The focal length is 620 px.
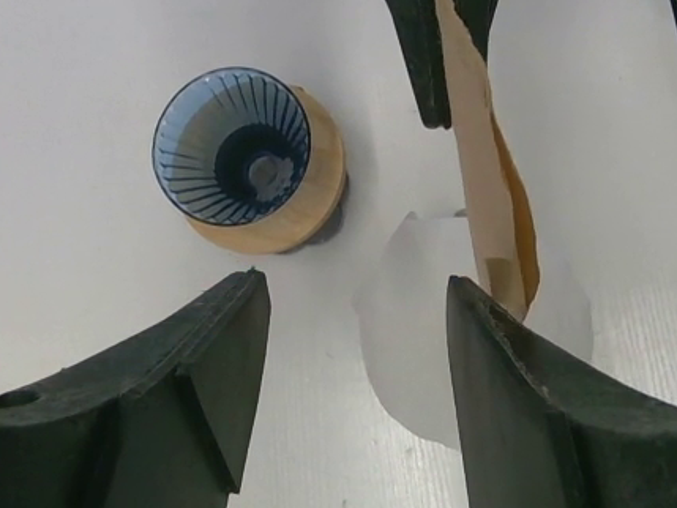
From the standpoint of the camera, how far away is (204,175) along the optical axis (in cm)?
40.0

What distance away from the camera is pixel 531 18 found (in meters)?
0.48

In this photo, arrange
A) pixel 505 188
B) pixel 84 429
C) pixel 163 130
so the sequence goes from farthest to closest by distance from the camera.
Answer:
pixel 163 130, pixel 505 188, pixel 84 429

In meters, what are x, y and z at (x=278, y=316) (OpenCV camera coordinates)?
(-0.047, 0.048, 0.495)

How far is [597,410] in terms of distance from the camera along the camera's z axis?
69 millimetres

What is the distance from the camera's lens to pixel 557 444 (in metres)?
0.05

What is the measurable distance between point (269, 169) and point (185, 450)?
0.36 meters

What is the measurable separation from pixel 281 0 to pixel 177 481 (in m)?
0.52

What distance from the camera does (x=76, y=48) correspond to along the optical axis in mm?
573

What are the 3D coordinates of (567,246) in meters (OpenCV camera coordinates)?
(0.172, -0.005, 0.454)

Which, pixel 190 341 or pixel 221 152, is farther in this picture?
pixel 221 152

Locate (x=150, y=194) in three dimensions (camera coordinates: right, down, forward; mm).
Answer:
(-160, -51, 534)

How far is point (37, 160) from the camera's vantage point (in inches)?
22.20

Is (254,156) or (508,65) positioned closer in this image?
(254,156)

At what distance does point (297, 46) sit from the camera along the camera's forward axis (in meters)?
0.53

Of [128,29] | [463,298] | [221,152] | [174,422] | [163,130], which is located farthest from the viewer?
[128,29]

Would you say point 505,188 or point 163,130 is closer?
point 505,188

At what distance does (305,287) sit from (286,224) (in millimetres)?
104

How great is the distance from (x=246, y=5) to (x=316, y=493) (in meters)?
0.41

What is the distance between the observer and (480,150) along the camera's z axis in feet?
0.48

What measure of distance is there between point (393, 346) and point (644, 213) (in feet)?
0.87

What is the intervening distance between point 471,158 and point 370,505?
14.75 inches

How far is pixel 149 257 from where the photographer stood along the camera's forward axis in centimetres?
52.6
